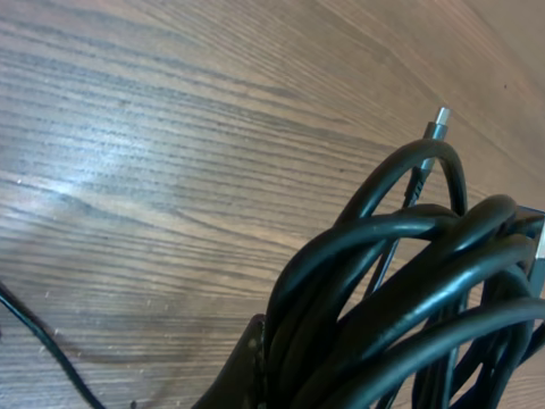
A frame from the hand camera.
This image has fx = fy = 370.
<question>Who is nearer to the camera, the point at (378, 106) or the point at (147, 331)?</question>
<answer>The point at (147, 331).</answer>
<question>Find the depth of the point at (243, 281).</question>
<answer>Approx. 291 millimeters.</answer>
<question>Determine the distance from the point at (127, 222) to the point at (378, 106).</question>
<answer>Approx. 279 millimeters.</answer>
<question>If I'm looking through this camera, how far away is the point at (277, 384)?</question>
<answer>Approx. 75 millimeters.</answer>
